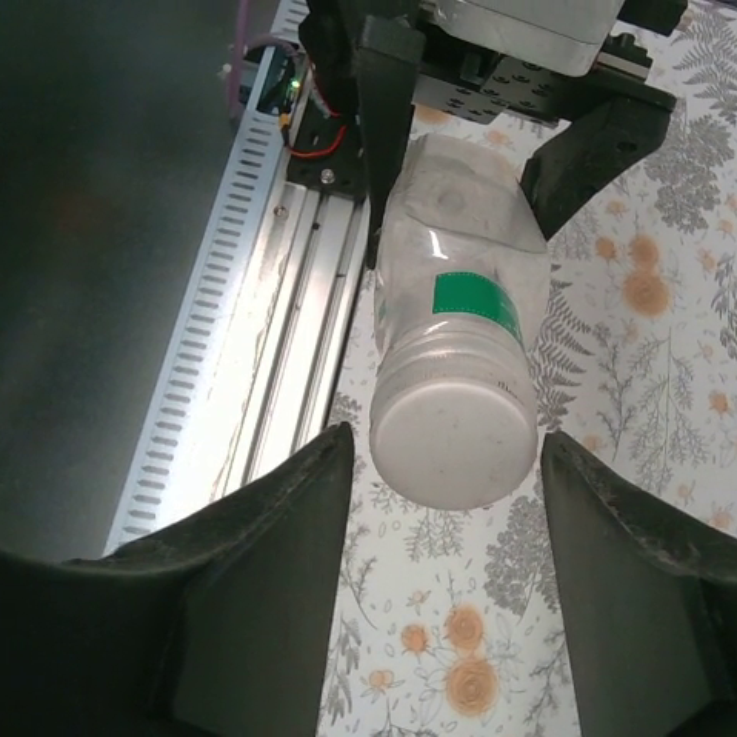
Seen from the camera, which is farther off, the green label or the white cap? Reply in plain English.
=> The green label is farther.
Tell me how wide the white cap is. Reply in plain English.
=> Somewhere near 0.038 metres.
